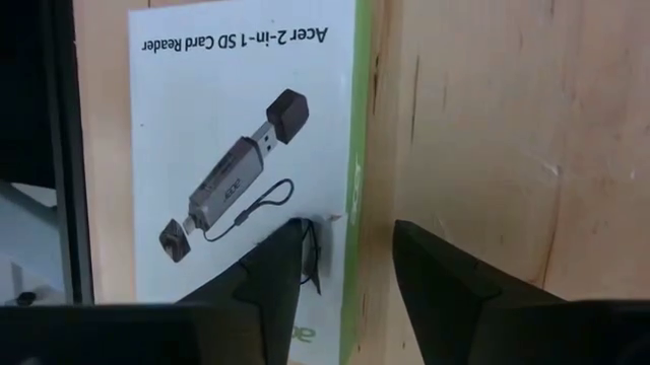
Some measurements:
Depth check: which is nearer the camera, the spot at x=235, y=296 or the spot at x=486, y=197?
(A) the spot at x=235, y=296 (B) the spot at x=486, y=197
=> (A)
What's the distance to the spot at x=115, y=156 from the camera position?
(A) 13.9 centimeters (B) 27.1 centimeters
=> (A)
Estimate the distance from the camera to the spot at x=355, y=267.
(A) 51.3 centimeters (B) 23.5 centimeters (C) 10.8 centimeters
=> (C)
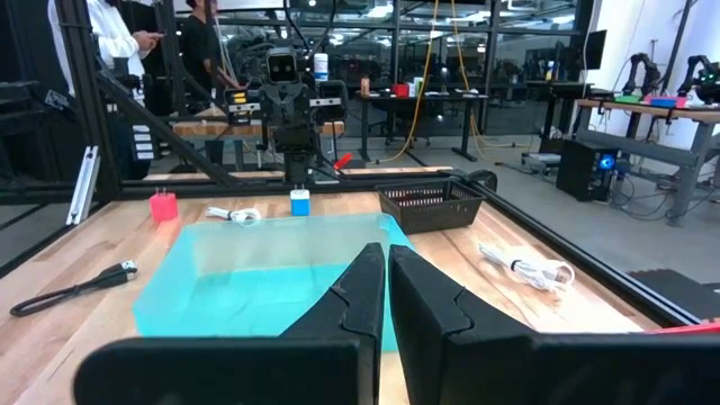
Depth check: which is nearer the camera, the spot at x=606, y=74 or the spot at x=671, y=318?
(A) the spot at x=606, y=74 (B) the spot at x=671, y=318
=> (B)
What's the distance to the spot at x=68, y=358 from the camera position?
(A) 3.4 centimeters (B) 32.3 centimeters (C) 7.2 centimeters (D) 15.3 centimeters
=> (B)
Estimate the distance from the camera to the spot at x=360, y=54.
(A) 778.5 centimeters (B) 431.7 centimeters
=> (B)
